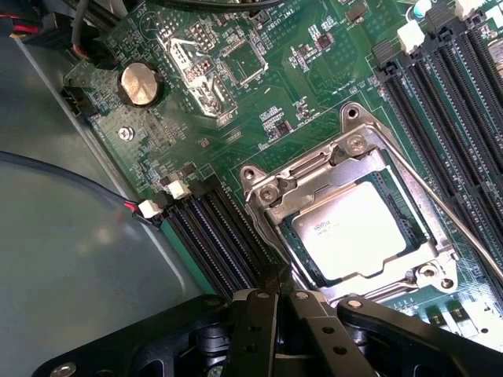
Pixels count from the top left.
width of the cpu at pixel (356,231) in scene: 4.3 centimeters
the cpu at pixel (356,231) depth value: 14.5 centimeters
